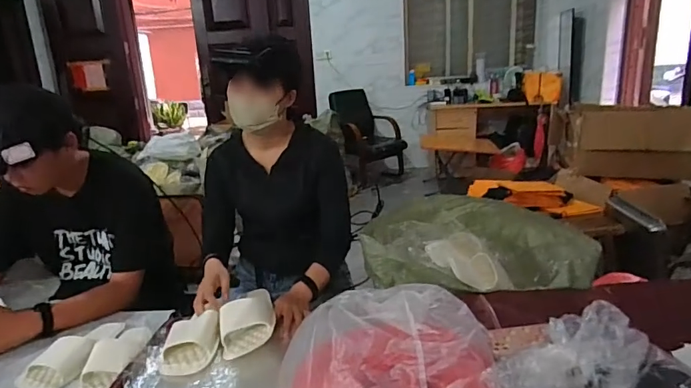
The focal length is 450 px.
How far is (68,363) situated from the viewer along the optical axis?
35.72 inches

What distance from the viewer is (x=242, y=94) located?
3.631 ft

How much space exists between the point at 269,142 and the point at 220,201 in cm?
24.5

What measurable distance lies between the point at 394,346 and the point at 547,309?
54.8 centimetres

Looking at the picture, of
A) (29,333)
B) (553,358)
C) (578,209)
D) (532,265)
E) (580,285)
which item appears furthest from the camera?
(578,209)

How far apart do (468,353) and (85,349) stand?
77.8 cm

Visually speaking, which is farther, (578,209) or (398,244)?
(578,209)

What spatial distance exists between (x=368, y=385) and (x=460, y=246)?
67.0cm

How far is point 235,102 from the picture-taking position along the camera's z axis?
1111 mm

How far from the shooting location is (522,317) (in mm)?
1016

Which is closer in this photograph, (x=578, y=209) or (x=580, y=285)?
(x=580, y=285)

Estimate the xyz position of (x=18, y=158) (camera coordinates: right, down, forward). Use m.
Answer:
(-0.756, -0.083, 1.033)

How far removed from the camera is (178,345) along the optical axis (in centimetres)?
93.6

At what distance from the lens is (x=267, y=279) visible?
1341 millimetres

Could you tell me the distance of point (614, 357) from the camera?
0.609 meters

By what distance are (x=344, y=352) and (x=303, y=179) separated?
0.650m

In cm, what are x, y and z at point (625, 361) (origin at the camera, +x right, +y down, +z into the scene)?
(37.4, 22.4, 60.5)

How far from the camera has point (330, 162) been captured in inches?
49.50

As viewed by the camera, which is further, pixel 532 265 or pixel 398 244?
pixel 532 265

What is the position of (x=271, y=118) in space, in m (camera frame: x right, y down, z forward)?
(-0.195, -0.199, 1.180)

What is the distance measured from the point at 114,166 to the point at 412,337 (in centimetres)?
103.7

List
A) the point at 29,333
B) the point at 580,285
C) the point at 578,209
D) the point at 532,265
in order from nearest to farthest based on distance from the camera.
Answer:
the point at 29,333 → the point at 580,285 → the point at 532,265 → the point at 578,209

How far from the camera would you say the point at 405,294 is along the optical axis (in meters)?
0.784
